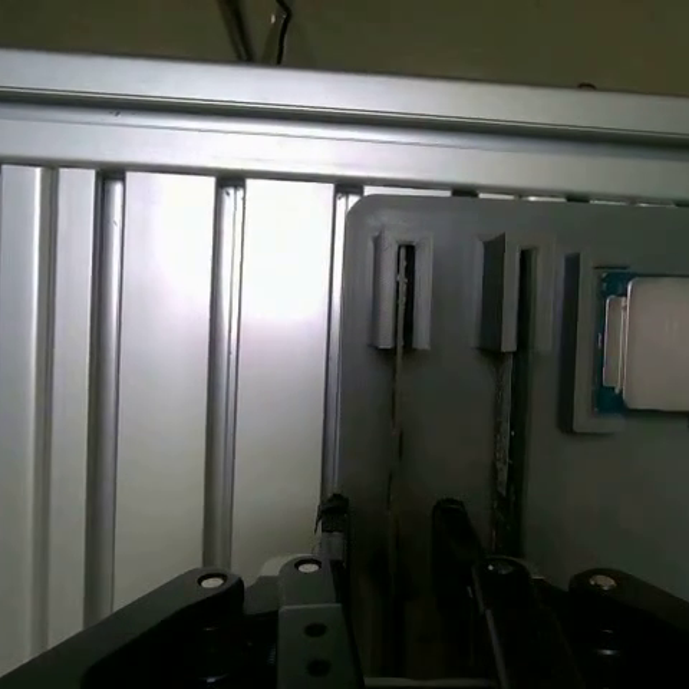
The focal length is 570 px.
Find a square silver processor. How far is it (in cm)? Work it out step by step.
Pixel: (678, 352)
Opposite edges: (675, 411), (681, 278)
Apparent size = sqrt((681 - 675)^2 + (411 - 278)^2) = 133 px
Real size ≈ 4.2 cm
Depth = focal length * real size / apparent size = 570 * 4.2 / 133 = 18.0 cm
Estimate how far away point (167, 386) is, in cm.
18.9
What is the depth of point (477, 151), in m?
0.190
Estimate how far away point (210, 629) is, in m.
0.096
